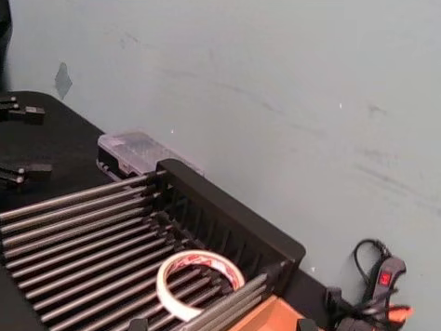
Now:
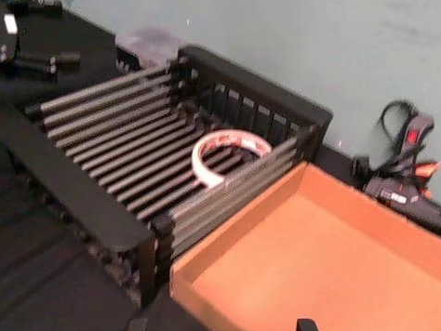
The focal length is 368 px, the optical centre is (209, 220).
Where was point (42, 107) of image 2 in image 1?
[0, 215]
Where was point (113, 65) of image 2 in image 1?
[93, 163]
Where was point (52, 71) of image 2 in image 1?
[19, 180]
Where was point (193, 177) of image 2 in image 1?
[157, 300]
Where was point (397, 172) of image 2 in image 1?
[370, 315]
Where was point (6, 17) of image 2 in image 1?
out of view
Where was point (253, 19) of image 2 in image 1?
[234, 140]
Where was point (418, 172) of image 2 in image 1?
[391, 316]
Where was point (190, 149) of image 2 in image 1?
[156, 266]
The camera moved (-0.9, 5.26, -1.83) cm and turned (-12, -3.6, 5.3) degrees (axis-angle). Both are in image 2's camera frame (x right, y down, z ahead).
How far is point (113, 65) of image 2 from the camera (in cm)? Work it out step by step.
Same point in image 1: (93, 163)
Lens distortion: small
With the camera's turn undone = (93, 163) rotated by (12, 3.6, -5.3) degrees = (104, 93)
Disparity in y = 93 - 65 = 28 px
Pixels from centre = 93 - 220 = -127 px
Depth = (focal length * move down - pixels from centre * move ahead) / disparity = (368 * 5.26 - (-127) * (-1.83)) / 28 = (1935.68 - 232.41) / 28 = 1703.27 / 28 = 60.8 cm
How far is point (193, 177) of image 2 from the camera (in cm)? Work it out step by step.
Same point in image 1: (157, 300)
Lens distortion: small
With the camera's turn undone = (157, 300) rotated by (12, 3.6, -5.3) degrees = (185, 225)
Disparity in y = 225 - 177 = 48 px
Pixels from centre = 225 - 220 = 5 px
Depth = (focal length * move down - pixels from centre * move ahead) / disparity = (368 * 5.26 - 5 * (-1.83)) / 48 = (1935.68 - (-9.15)) / 48 = 1944.83 / 48 = 40.5 cm
